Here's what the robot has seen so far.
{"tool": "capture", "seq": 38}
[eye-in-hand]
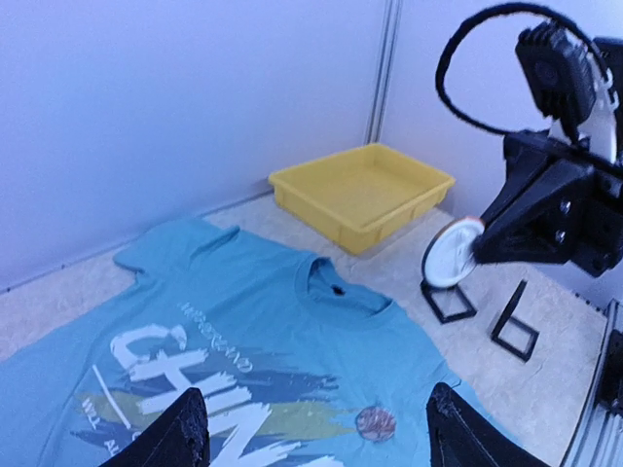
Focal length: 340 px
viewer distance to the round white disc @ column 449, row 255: 16.9 cm
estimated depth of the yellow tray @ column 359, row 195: 76.0 cm
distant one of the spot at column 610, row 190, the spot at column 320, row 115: the spot at column 320, row 115
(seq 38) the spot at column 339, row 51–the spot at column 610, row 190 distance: 67.8 cm
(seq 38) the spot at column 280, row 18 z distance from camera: 55.7 cm
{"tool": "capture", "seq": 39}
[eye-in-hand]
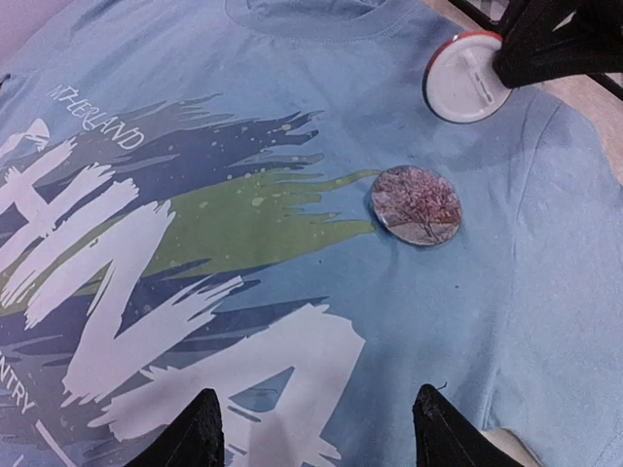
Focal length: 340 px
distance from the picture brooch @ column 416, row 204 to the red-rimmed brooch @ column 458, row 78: 6.0 cm
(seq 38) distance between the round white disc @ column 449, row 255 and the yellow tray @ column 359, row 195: 59.9 cm
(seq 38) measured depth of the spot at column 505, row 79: 59.8 cm
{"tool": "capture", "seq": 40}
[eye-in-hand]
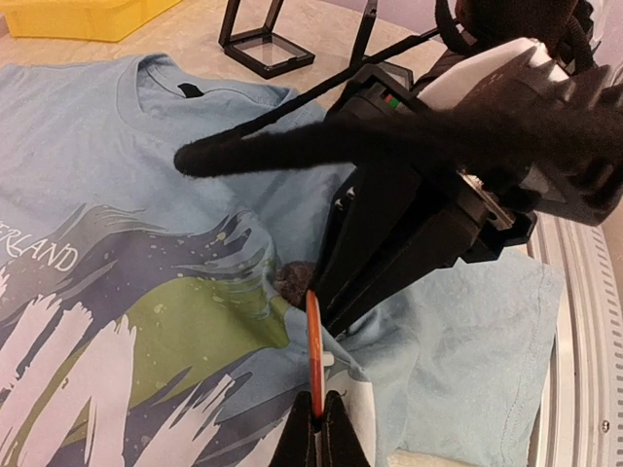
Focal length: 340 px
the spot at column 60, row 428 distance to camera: 11.3 cm
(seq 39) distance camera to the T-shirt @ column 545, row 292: 13.3 cm
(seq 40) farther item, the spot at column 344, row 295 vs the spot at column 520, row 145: the spot at column 344, row 295
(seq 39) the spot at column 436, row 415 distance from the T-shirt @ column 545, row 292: 9.8 cm
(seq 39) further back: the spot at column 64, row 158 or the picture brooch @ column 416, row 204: the spot at column 64, row 158
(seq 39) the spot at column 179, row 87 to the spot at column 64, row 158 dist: 9.2 cm
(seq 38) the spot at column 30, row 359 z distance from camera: 33.0 cm
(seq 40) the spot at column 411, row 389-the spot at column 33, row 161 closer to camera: the spot at column 411, row 389
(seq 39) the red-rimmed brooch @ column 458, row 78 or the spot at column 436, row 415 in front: the spot at column 436, row 415
